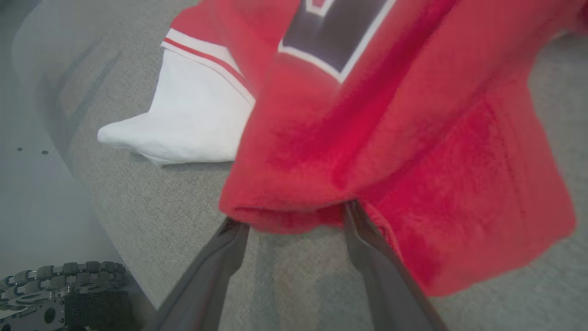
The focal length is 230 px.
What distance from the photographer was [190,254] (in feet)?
0.52

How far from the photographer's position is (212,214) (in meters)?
0.16

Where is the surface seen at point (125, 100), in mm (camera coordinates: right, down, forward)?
(-169, -84, 224)

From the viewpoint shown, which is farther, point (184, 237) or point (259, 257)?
point (184, 237)

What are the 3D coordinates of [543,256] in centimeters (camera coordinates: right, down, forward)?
(11.9, 3.4, 10.3)

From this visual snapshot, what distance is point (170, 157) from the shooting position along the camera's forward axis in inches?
6.44

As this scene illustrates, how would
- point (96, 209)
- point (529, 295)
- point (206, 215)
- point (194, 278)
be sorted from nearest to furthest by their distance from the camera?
point (194, 278)
point (529, 295)
point (206, 215)
point (96, 209)

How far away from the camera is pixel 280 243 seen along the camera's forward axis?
0.14 m

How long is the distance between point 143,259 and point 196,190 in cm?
6.8

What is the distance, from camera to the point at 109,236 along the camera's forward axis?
0.646ft

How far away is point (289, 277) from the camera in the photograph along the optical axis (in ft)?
0.44

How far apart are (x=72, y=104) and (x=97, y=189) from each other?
13.0 cm

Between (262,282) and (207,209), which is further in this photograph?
(207,209)

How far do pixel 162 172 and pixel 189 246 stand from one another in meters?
0.07

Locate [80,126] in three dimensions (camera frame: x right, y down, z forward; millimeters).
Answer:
(-244, -67, 254)

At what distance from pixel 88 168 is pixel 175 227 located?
14.6 cm

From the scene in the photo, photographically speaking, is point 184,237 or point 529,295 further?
point 184,237

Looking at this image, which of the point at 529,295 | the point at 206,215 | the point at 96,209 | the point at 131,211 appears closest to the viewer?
the point at 529,295

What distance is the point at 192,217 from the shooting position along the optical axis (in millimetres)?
167

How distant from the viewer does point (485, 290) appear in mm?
106

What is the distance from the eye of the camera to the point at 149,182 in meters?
0.19

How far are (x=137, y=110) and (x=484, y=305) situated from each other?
29.2 cm

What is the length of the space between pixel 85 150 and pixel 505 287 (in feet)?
1.19
